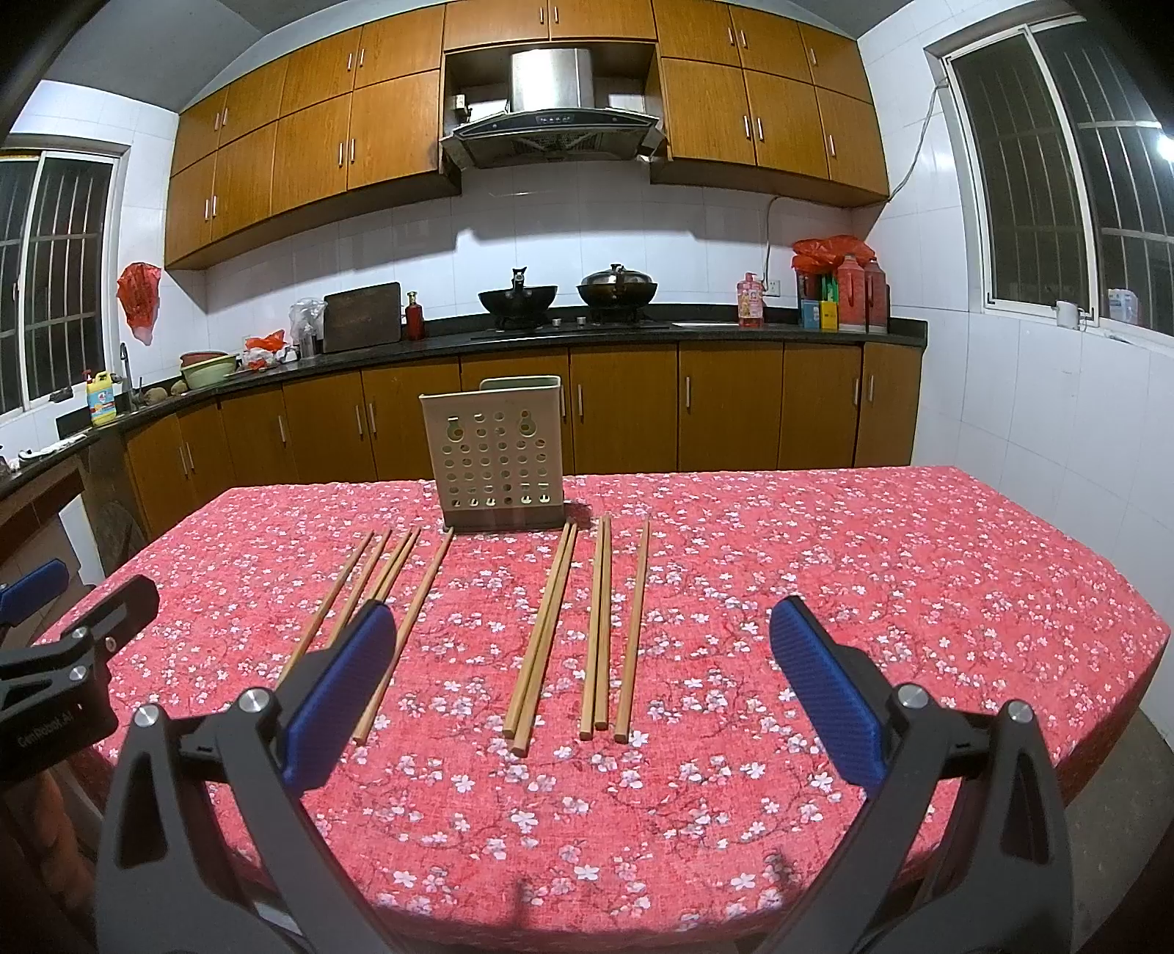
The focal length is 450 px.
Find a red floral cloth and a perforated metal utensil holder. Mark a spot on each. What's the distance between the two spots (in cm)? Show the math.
Red floral cloth: at (703, 826), depth ≈ 15.9 cm
Perforated metal utensil holder: at (495, 442), depth ≈ 42.4 cm
Difference in the image plane ≈ 24.2 cm
Depth difference = 42.4 − 15.9 = 26.5 cm
Straight-line distance = √(difference in the image plane² + depth difference²) = √(24.2² + 26.5²) = 35.9 cm
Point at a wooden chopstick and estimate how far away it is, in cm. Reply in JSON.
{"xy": [642, 561], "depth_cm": 38.2}
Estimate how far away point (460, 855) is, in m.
0.146
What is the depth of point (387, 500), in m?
0.541
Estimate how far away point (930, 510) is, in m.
0.444
